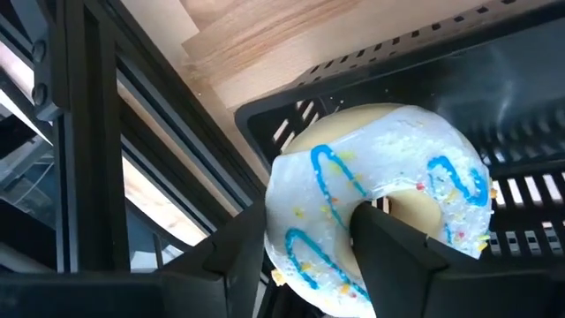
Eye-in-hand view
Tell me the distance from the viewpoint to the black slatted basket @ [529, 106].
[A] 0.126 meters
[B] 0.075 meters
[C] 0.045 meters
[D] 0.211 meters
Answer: A
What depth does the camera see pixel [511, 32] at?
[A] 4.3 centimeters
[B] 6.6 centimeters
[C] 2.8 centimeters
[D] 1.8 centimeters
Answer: B
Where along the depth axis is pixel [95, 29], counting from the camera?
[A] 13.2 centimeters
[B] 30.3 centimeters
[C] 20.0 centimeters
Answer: A
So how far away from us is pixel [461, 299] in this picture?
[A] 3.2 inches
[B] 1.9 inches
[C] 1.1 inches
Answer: B
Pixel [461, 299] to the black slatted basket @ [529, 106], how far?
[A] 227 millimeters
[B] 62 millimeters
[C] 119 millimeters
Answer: C
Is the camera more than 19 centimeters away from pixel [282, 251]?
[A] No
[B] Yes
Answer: A
